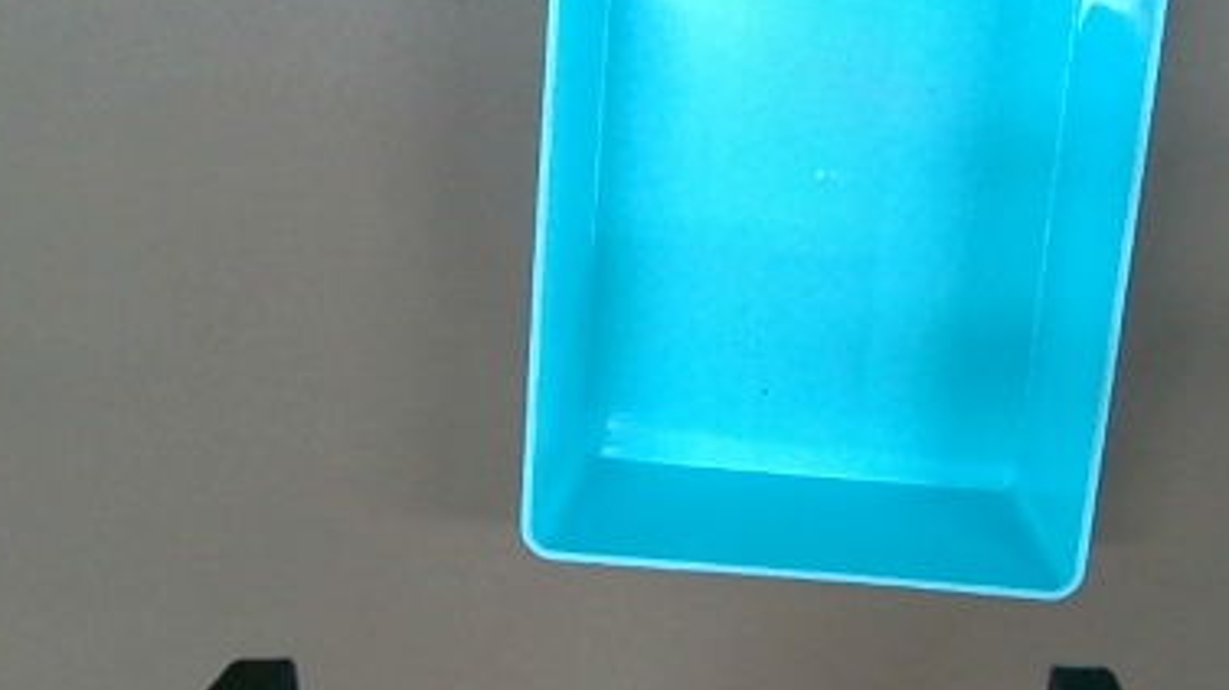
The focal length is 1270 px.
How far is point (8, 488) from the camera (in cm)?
63.8
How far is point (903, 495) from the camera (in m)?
0.62
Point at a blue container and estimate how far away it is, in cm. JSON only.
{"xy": [854, 47], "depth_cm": 59.8}
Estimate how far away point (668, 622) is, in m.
0.65
